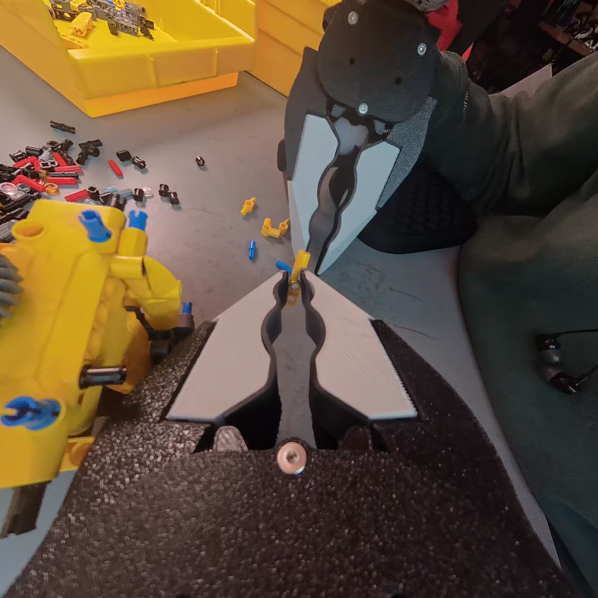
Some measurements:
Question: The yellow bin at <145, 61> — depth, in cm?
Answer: 21.3cm

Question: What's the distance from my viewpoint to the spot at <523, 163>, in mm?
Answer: 283mm

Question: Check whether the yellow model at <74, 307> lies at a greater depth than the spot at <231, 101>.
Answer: no

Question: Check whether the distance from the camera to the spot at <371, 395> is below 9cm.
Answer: yes

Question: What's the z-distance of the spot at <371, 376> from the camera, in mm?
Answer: 75mm

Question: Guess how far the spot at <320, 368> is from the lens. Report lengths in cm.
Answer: 7.7cm

